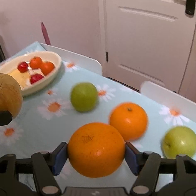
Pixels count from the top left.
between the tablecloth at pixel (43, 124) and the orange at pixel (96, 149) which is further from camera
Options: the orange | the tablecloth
the tablecloth
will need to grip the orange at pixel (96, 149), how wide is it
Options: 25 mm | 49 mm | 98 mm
49 mm
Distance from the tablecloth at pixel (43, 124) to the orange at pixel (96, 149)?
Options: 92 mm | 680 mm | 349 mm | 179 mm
179 mm
